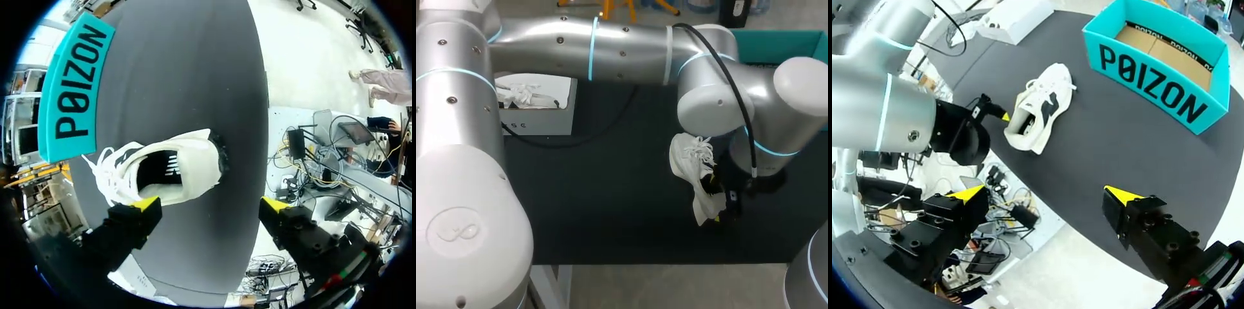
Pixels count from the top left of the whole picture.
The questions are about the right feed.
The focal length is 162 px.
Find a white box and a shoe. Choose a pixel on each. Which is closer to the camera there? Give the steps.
White box: at (1013, 17), depth ≈ 69.3 cm
Shoe: at (1040, 104), depth ≈ 39.6 cm
Comparison: 39.6 < 69.3
Closer to the camera: shoe
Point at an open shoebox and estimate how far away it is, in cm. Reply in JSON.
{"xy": [1159, 66], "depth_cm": 26.1}
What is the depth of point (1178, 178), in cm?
30.0
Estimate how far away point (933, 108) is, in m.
0.167
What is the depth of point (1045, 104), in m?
0.407
